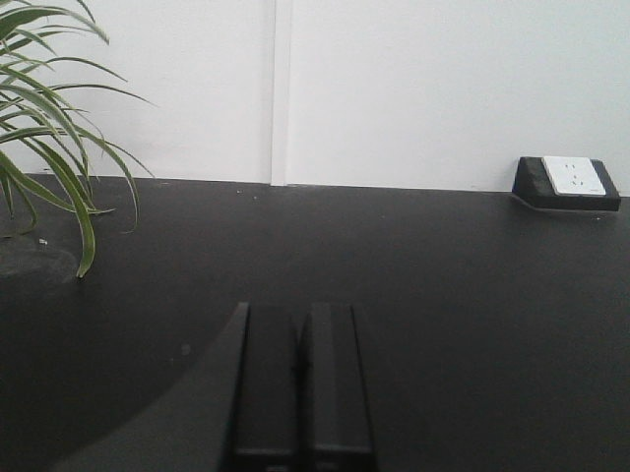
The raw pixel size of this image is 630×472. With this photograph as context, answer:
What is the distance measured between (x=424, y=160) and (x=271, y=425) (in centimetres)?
83.2

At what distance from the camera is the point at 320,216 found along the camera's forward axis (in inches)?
28.46

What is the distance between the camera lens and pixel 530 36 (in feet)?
2.644

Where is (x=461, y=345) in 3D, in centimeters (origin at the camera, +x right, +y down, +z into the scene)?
(13.9, 11.7, 43.5)

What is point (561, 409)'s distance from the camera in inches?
14.30

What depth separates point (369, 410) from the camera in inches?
3.18

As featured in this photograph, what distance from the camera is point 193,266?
54.8cm

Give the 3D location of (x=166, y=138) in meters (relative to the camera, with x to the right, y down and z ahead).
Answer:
(-0.233, -0.128, 0.823)

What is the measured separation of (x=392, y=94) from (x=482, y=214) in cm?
24.9

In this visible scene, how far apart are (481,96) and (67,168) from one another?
2.147ft

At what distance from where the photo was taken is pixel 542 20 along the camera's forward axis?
0.798 metres

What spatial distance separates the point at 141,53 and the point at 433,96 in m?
0.485

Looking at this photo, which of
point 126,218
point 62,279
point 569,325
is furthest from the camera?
point 126,218

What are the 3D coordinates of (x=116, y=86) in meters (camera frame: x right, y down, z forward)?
(-0.304, -0.207, 0.790)

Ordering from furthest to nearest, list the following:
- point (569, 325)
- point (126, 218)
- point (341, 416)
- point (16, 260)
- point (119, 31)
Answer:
point (119, 31)
point (126, 218)
point (16, 260)
point (569, 325)
point (341, 416)

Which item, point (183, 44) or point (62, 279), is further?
point (183, 44)

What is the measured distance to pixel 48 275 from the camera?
0.511 m

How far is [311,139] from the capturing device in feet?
2.767

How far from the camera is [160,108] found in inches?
31.75

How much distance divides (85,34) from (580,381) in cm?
78.9

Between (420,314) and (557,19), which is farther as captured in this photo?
(557,19)

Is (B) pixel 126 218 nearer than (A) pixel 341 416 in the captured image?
No

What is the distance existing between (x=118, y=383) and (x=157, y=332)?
6.8cm
